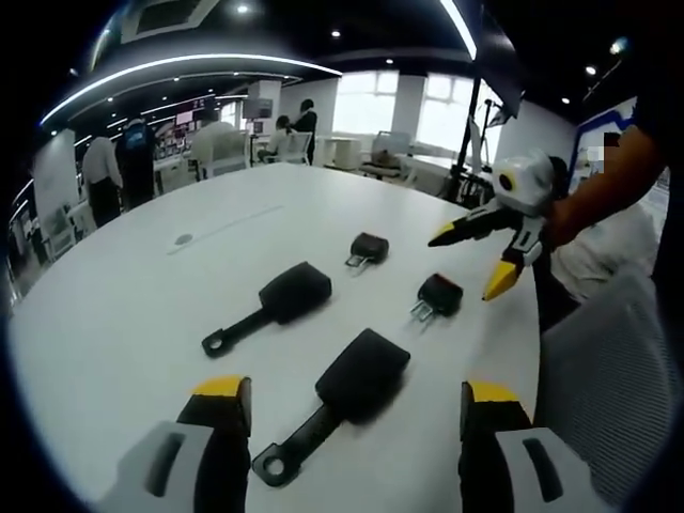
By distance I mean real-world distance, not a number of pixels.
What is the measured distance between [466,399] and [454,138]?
4.935 metres

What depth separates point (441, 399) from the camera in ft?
0.570

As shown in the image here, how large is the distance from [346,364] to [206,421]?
4.72 inches

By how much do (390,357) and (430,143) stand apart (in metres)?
4.953

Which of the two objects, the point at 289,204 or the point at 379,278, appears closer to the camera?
the point at 379,278

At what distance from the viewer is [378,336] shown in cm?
19.4

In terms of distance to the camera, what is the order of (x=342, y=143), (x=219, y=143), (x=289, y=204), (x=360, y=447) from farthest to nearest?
(x=342, y=143) → (x=219, y=143) → (x=289, y=204) → (x=360, y=447)

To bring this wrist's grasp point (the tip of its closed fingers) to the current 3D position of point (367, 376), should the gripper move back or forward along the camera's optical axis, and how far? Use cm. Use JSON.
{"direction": "forward", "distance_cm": 4.4}

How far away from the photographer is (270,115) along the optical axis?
419.9 cm

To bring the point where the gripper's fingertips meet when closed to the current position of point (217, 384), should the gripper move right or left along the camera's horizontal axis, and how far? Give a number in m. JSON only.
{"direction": "left", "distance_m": 0.067}

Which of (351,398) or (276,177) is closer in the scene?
(351,398)

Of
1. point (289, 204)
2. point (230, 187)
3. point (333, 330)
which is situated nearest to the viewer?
point (333, 330)

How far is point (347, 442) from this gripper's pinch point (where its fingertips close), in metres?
0.073

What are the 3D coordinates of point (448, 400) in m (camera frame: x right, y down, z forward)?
(0.087, 0.114, 0.173)

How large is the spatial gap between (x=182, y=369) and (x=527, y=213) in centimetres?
42.2

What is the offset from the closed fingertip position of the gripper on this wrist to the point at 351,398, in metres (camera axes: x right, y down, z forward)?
(-0.005, 0.031, 0.034)

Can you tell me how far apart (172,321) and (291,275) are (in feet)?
0.526

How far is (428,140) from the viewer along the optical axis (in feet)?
12.935

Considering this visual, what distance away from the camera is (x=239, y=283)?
0.887 ft

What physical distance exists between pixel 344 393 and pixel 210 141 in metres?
2.654

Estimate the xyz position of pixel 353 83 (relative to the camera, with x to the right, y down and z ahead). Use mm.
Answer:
(3, -4667, 4084)

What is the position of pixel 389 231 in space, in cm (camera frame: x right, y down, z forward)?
(7.2, -8.7, 43.6)

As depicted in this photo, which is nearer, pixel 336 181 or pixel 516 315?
pixel 516 315

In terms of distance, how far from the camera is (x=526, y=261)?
20.1cm

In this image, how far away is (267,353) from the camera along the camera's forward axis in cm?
19.8

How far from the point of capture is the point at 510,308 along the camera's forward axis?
281 millimetres

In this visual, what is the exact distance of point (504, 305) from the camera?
0.287 metres
